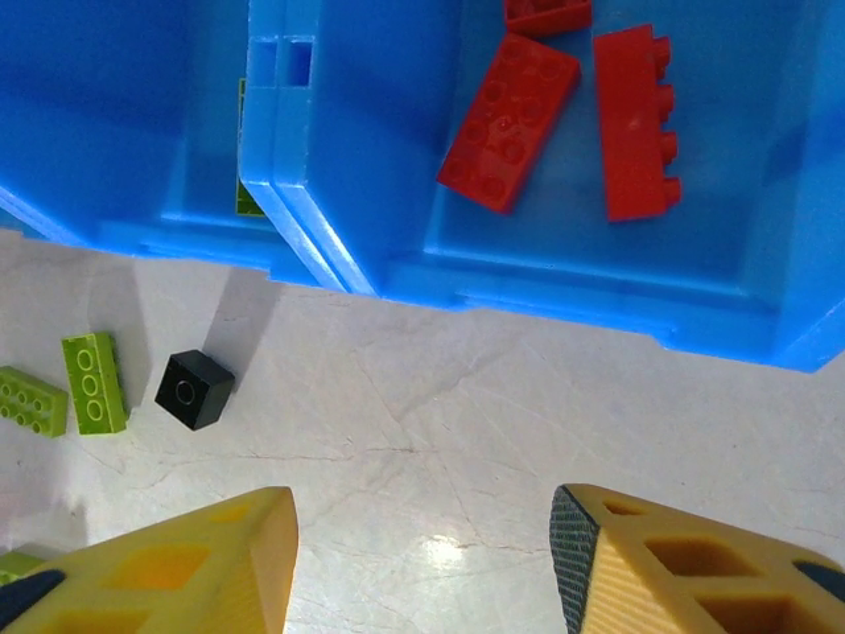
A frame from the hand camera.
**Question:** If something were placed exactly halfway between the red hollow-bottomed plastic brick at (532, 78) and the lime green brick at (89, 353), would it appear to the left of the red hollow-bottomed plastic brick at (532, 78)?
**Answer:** yes

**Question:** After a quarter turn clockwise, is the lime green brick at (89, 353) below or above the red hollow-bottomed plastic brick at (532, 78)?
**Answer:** above

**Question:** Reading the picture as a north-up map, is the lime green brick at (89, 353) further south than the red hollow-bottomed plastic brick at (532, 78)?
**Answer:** yes

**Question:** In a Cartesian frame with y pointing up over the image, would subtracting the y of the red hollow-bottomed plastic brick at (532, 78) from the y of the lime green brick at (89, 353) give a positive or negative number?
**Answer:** negative

